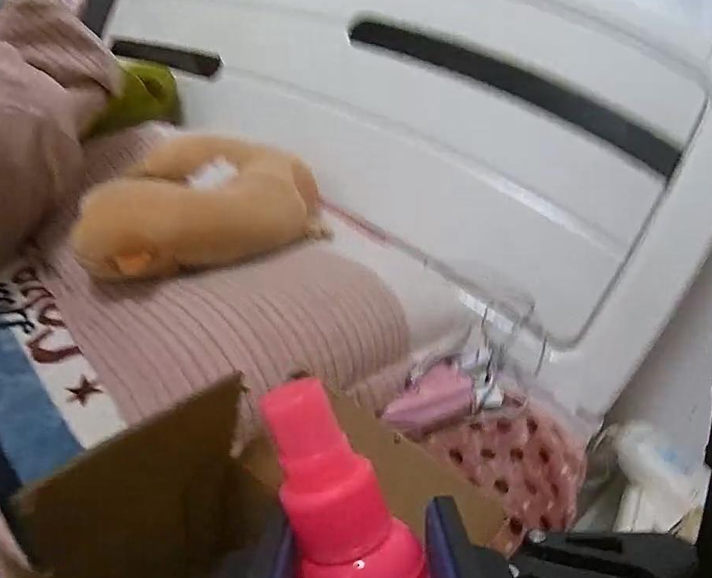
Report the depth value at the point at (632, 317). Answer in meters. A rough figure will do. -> 0.54
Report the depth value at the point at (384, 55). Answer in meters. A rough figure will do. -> 0.69
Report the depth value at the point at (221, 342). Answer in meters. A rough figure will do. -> 0.40
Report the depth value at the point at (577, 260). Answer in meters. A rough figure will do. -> 0.57
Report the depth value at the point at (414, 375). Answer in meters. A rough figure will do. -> 0.50
